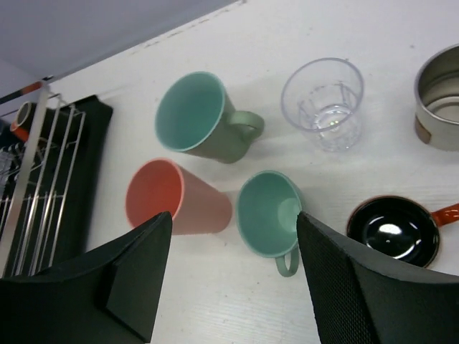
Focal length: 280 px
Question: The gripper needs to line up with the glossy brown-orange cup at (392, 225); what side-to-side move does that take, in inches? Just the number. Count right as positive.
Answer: +6.2

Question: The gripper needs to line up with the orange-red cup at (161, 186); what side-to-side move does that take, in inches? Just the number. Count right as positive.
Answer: -3.6

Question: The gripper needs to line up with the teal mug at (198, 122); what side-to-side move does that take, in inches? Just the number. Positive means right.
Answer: -2.1

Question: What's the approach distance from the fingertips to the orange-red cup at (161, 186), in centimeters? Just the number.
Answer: 13.8

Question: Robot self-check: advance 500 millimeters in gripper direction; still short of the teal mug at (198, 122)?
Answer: no

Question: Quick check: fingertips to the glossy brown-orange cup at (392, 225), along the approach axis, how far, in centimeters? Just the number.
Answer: 5.9

